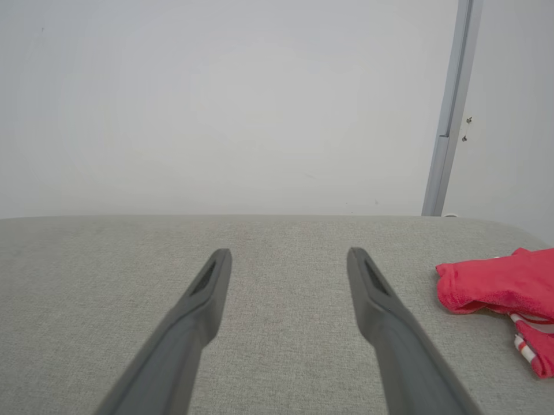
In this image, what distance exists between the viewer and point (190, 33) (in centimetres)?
52.6

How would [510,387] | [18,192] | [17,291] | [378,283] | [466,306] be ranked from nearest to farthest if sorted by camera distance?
[378,283], [510,387], [466,306], [17,291], [18,192]

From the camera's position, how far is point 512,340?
238 mm

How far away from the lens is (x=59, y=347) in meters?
0.26

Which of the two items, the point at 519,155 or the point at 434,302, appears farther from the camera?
the point at 519,155

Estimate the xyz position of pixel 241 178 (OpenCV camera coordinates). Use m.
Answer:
(-0.080, -0.064, 0.651)

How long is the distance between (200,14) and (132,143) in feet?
0.98

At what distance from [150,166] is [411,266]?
22.34 inches

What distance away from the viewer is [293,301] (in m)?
0.29

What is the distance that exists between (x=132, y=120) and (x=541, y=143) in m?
0.86

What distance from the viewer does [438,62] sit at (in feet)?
1.71

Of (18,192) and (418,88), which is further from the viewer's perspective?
(18,192)

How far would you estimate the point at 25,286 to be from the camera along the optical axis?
341 millimetres

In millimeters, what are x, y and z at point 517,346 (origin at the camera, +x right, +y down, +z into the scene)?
(194, 113, 223)

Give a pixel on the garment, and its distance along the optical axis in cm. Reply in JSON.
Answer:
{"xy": [548, 294], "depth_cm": 22.6}

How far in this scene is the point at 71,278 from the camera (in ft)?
1.14

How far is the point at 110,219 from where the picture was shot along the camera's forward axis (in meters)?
0.51

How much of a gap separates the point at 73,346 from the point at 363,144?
56.4 centimetres
